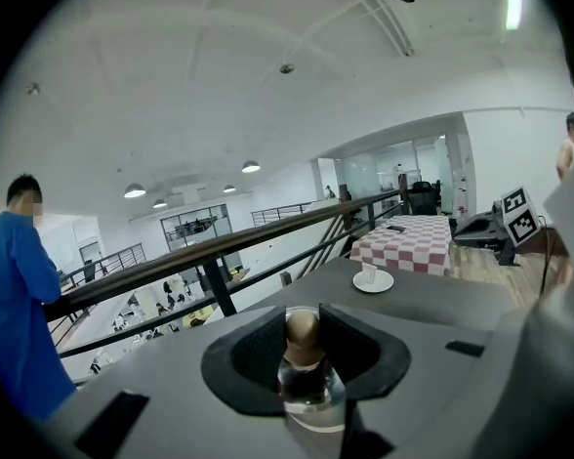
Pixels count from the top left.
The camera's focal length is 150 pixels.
<question>Does the camera see the spot at <298, 172> from a shorter distance than the spot at <229, 101>?</question>
<answer>nope</answer>
<question>Tell me the distance from the viewpoint to the spot at <294, 110>. Use centimeters.</question>
<answer>331</answer>
<question>Measured from the camera, is the spot at <270, 224> farther than the spot at <351, 273>?</question>
<answer>yep</answer>
<question>Estimate depth: the spot at <186, 309>. Use centimeters.</question>
<answer>50</answer>
<question>does the spot at <336, 120> sit further than 130 centimetres away from the lens</question>
<answer>yep</answer>
